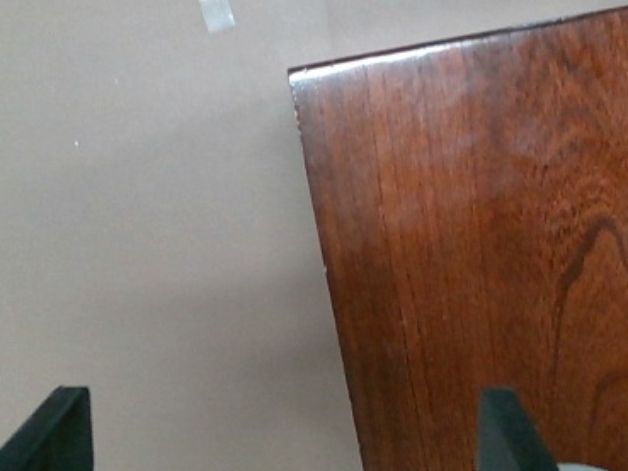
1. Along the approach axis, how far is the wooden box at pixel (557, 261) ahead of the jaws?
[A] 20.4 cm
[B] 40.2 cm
[A] 20.4 cm
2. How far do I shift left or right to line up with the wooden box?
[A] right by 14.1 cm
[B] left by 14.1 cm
[A] right by 14.1 cm
